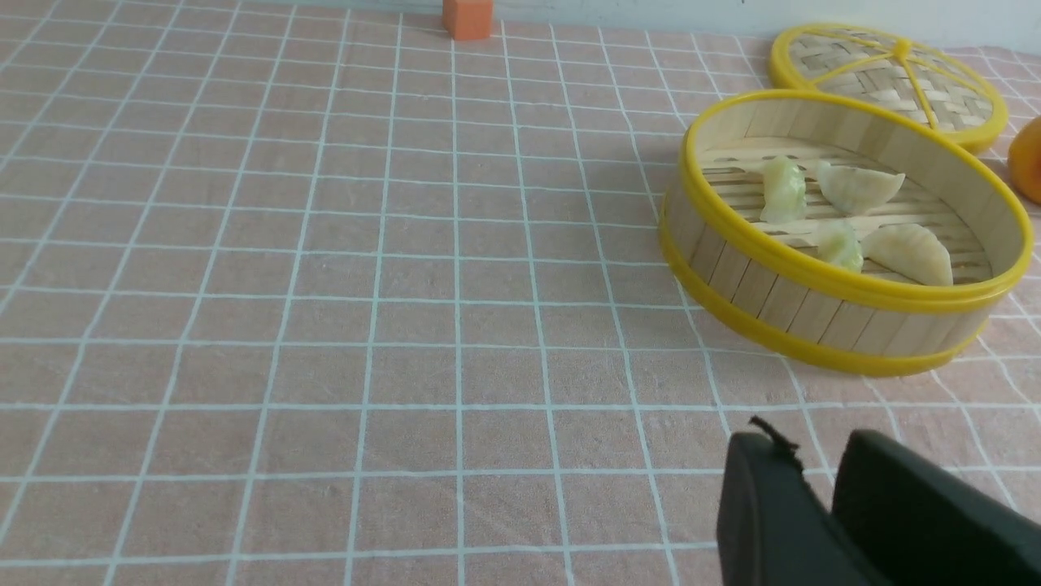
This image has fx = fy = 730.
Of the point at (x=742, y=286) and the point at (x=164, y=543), the point at (x=164, y=543) is lower.
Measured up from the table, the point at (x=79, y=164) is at 0 mm.
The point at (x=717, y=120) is 55 mm above the table.
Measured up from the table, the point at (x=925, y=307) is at 58 mm.
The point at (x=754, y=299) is 29 mm above the table.
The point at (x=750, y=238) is 64 mm above the table.
